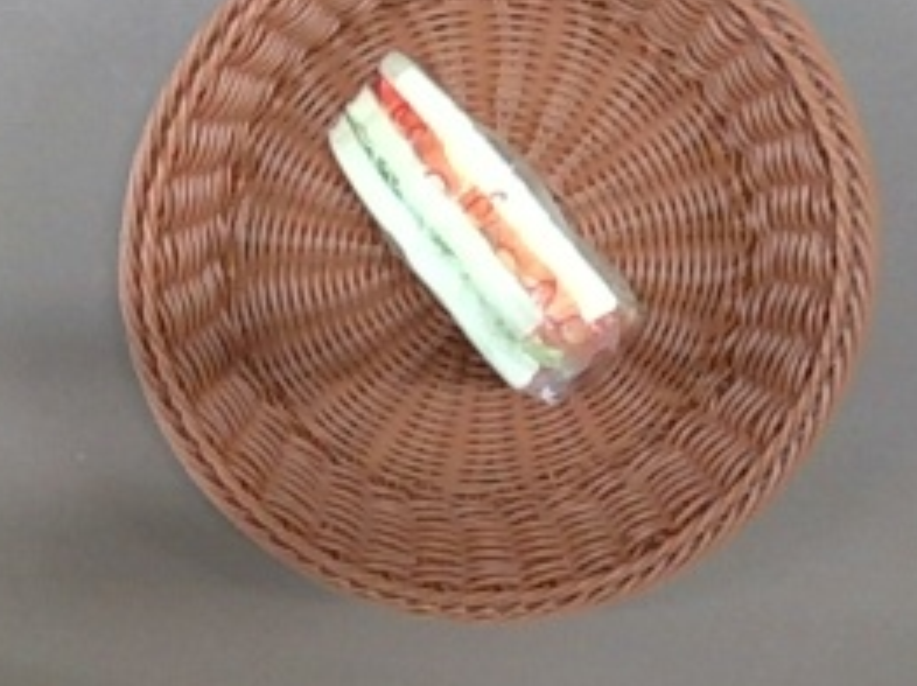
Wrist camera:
Prompt: Two boxes are each made to snugly fit one item, the round reddish-brown wicker basket at (215, 348) or the sandwich. Which box is made for the round reddish-brown wicker basket at (215, 348), the bigger box or the smaller box?
Response: The bigger box.

Prompt: Scanned at equal distance, which of the sandwich or the round reddish-brown wicker basket at (215, 348) would fill more pixels of a time-of-flight sensor's image?
Response: The round reddish-brown wicker basket.

